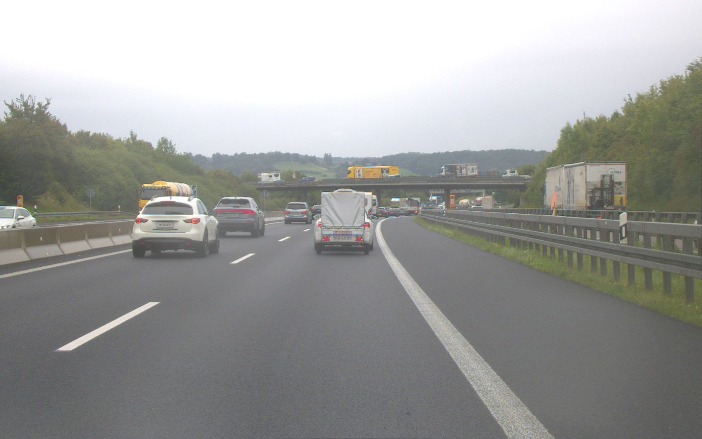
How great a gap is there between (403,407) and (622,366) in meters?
3.19

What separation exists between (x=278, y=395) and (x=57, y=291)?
36.7ft

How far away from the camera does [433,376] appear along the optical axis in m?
10.9

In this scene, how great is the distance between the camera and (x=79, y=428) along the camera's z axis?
8308 millimetres

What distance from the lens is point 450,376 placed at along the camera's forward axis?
10779 millimetres

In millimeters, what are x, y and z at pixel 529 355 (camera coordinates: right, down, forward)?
(1794, 1383, 12416)

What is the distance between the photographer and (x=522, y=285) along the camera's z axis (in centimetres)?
2253

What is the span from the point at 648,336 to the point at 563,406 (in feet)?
17.0

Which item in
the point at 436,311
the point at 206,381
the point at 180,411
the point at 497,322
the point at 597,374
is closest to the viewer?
the point at 180,411

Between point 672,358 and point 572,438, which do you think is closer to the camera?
point 572,438

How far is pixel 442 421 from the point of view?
28.3 feet

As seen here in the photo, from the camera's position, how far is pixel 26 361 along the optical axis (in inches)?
460

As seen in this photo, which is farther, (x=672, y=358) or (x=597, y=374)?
(x=672, y=358)

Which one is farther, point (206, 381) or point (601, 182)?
point (601, 182)

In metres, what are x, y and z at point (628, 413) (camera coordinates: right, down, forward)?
(2.02, 1.42, 9.05)

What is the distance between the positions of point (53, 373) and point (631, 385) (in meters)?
4.93

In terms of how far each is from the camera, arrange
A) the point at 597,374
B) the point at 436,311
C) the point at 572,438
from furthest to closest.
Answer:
the point at 436,311 → the point at 597,374 → the point at 572,438

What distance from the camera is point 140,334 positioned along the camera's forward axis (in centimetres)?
1409

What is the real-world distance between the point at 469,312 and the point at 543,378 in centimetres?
621

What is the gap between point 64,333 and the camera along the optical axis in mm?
14011

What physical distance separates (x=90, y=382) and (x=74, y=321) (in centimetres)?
525

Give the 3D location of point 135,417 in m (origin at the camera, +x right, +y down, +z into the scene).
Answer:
(-1.50, 1.41, 8.83)

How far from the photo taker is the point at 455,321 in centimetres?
1583
